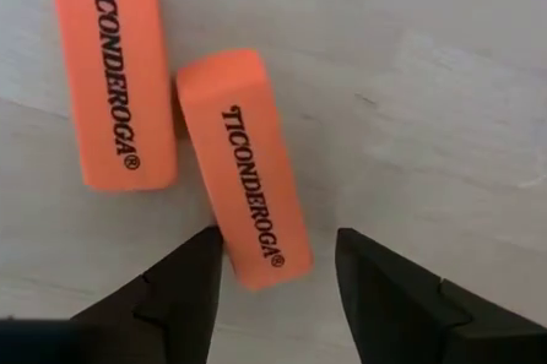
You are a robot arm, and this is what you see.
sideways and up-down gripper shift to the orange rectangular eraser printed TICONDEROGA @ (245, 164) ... left 0.9 cm / up 2.8 cm
